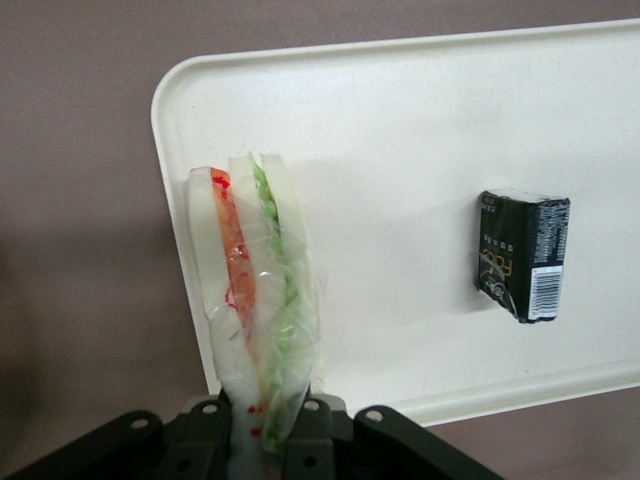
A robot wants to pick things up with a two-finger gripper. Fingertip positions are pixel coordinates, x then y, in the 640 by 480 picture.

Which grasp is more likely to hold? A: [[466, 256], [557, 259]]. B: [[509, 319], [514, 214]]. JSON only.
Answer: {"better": "A", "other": "finger_hits_object"}

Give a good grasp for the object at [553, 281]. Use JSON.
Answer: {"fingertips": [[502, 315], [530, 182]]}

